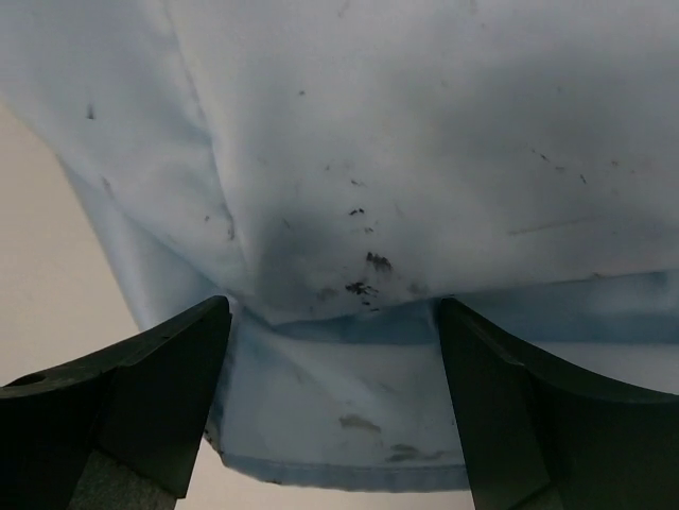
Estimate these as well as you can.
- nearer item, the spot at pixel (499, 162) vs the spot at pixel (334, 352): the spot at pixel (499, 162)
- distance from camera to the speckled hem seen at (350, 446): 15.6cm
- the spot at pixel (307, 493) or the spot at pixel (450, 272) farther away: the spot at pixel (307, 493)
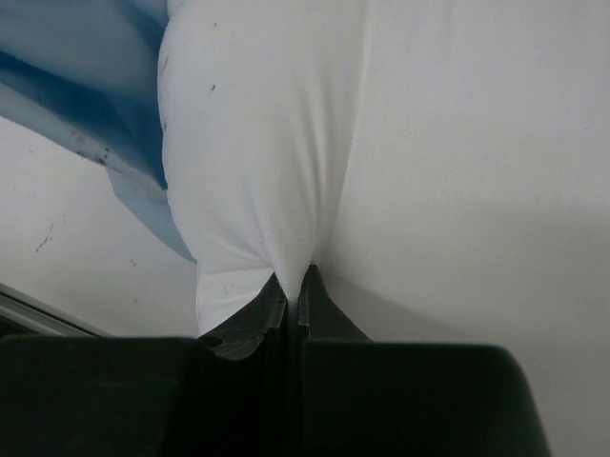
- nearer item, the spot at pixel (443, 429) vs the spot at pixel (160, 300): the spot at pixel (443, 429)
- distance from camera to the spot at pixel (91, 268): 40.1cm
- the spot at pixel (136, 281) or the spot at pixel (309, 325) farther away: the spot at pixel (136, 281)
